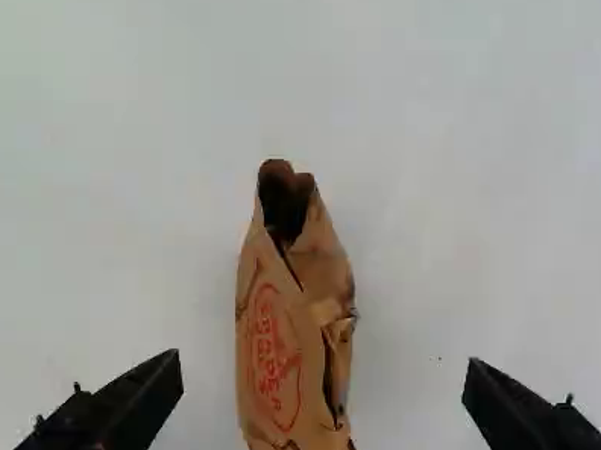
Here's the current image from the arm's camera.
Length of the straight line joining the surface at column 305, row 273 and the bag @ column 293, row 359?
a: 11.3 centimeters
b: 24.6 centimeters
a
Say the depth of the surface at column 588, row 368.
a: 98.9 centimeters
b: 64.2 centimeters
b
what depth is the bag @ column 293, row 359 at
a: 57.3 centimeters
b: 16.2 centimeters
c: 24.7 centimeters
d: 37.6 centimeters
d
